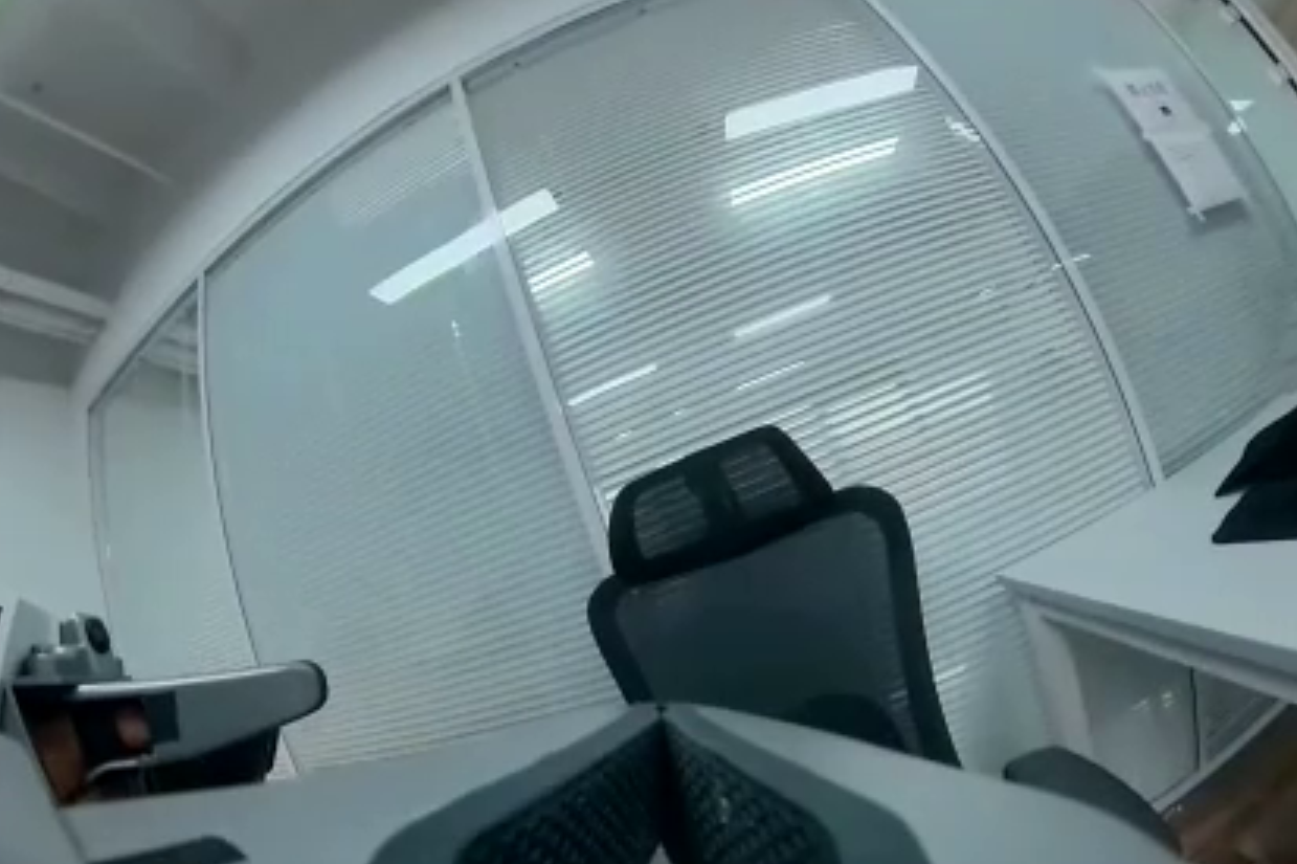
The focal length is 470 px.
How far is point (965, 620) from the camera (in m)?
0.752
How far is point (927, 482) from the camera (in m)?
0.787
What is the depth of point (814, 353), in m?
0.840
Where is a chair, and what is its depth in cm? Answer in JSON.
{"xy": [777, 598], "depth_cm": 69.2}
